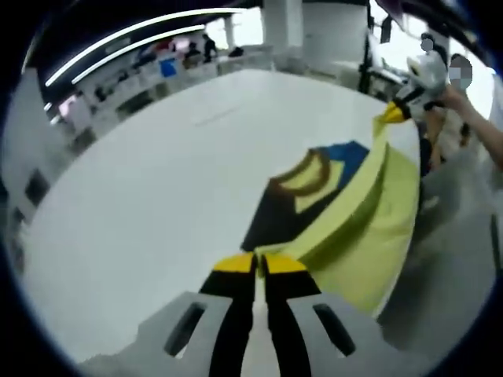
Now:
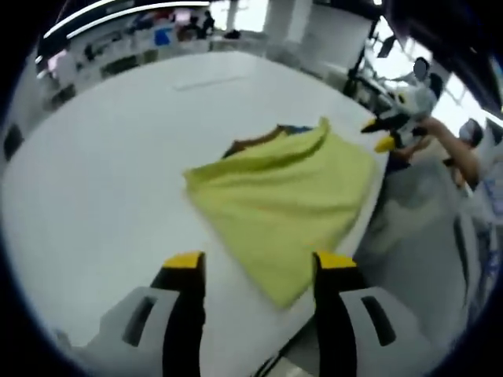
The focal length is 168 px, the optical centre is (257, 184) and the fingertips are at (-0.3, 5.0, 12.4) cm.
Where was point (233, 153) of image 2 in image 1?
[271, 194]
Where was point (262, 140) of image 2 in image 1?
[295, 171]
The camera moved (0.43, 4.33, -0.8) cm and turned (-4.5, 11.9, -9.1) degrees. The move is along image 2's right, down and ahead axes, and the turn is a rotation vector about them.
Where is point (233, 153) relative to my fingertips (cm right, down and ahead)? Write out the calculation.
Match in image 1: (271, 194)
Lens distortion: small
With the camera's turn undone = (271, 194) rotated by (4.5, -11.9, 9.1) degrees = (235, 180)
Shift in y = 180 - 153 = 27 px
Pixels from centre = 180 - 184 = -4 px
Depth = (focal length × move down - pixels from centre × move ahead) / shift = (168 × 4.33 - (-4) × (-0.8)) / 27 = (727.44 - 3.2) / 27 = 724.24 / 27 = 26.8 cm
Right of the camera ≈ -3.8 cm
Down from the camera ≈ -5.1 cm
From the fingertips = (right, down, depth) - fingertips = (-3.8, -5.1, 26.8) - (-0.3, 5.0, 12.4) = (-3.5, -10.1, 14.4) cm
Between the fingers? no
